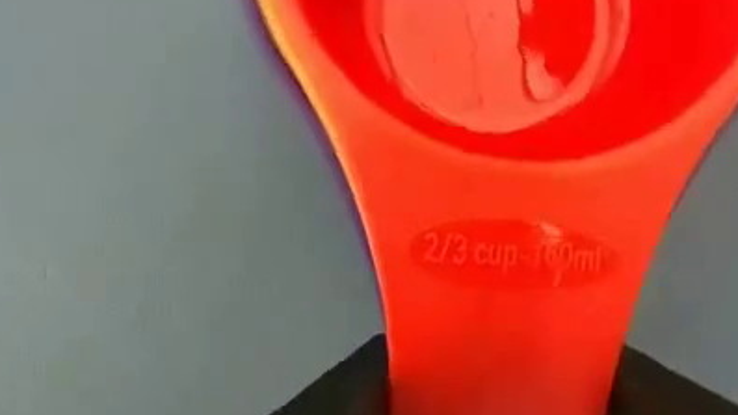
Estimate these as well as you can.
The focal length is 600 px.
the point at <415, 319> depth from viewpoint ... 0.084 m
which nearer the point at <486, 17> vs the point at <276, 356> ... The point at <486, 17>
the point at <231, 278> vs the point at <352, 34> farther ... The point at <231, 278>
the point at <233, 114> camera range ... 0.144 m
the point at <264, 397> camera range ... 0.142 m
